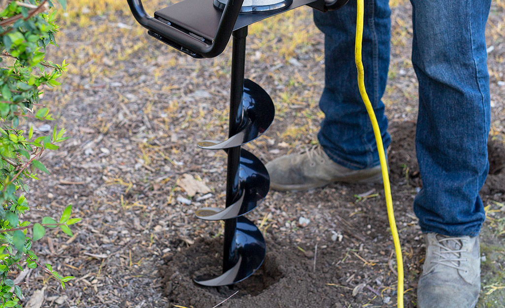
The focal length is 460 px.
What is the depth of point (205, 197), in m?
2.16
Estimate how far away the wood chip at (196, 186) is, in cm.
221.7
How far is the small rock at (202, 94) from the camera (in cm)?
281.2
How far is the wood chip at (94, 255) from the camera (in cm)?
185.7
